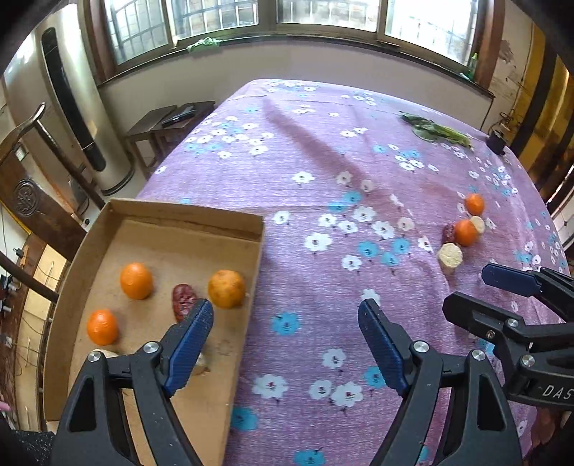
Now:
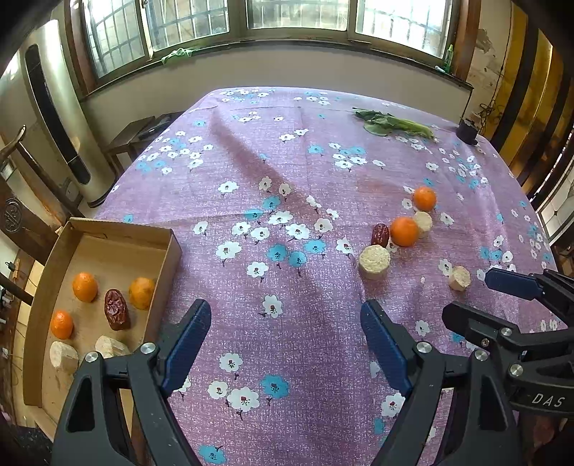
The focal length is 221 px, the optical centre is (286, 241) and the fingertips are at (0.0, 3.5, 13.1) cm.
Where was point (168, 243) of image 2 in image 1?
[258, 231]
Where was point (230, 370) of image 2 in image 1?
[334, 367]
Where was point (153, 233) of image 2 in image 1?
[234, 219]
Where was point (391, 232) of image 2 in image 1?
[456, 232]
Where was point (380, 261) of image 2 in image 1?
[455, 258]
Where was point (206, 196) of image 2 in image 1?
[280, 185]
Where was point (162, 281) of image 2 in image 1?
[257, 274]
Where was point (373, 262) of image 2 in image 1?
[450, 258]
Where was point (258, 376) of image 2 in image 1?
[361, 369]
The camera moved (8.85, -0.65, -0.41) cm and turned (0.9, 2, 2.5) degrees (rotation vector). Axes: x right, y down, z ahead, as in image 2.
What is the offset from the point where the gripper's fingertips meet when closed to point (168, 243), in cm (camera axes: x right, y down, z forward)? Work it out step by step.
Same point in image 1: (258, 231)
Lens distortion: too large to triangulate
Depth by eye ≈ 21.7 cm
Right of the camera ≈ -12.9 cm
Down from the camera ≈ 0.2 cm
From the fingertips = (right, down, depth) − fingertips = (-12.9, 0.2, 21.7) − (0.0, 3.5, 13.1) = (-12.9, -3.3, 8.6) cm
Between the fingers? no
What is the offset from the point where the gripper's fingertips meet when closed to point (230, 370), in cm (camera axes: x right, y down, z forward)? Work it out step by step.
Same point in image 1: (334, 367)
Lens distortion: too large to triangulate
Depth by eye ≈ 16.5 cm
Right of the camera ≈ -4.9 cm
Down from the camera ≈ 11.3 cm
From the fingertips = (right, down, depth) − fingertips = (-4.9, 11.3, 16.5) − (0.0, 3.5, 13.1) = (-4.9, 7.8, 3.4) cm
Between the fingers? no
